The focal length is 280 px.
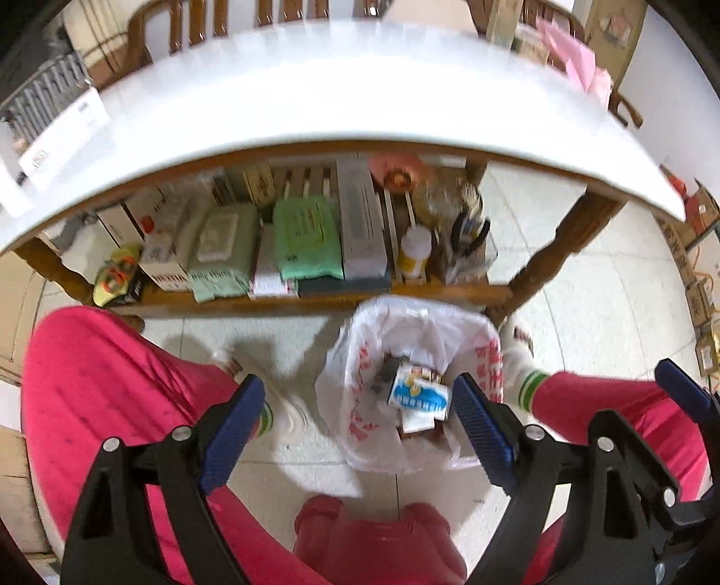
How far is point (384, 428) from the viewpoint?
42.3 centimetres

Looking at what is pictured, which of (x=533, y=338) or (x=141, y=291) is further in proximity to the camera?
(x=533, y=338)

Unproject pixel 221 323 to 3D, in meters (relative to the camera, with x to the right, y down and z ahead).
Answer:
(-0.327, 0.051, 0.607)

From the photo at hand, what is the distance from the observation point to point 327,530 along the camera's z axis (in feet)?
1.037

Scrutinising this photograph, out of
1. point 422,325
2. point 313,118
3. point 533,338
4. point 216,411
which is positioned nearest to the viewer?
point 216,411

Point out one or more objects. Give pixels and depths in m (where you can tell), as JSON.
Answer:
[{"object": "table leg", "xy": [548, 261], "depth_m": 0.358}, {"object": "tile floor", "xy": [598, 310]}, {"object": "red stool", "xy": [378, 540]}, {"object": "white tabletop", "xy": [338, 90], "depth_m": 0.123}, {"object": "blue-and-white packet", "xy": [418, 396], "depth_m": 0.470}, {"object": "trash bag", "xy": [360, 396]}]

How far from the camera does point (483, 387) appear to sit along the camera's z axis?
15.16 inches

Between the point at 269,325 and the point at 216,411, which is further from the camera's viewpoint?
the point at 269,325

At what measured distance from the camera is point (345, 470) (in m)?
0.487

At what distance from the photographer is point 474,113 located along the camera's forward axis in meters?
0.122

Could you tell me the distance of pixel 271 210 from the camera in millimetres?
488

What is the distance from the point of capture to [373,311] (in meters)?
0.389

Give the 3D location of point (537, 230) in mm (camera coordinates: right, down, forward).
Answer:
(601, -241, 761)

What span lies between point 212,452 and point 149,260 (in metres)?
0.445

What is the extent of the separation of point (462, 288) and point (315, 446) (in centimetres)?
42.1

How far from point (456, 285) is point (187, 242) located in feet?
1.548

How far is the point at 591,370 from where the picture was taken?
569 millimetres

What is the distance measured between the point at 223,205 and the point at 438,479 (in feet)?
2.284
